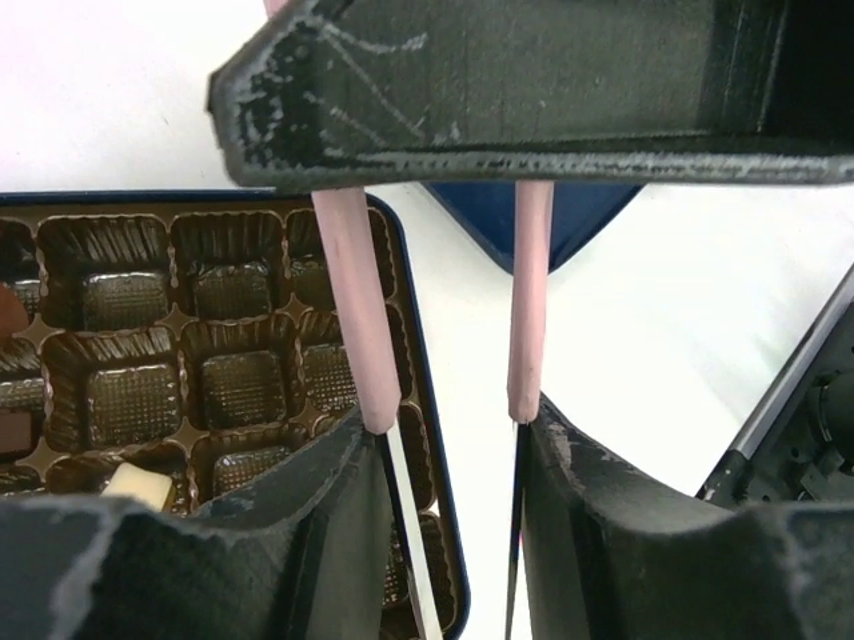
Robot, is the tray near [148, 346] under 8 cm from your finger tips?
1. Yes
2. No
2
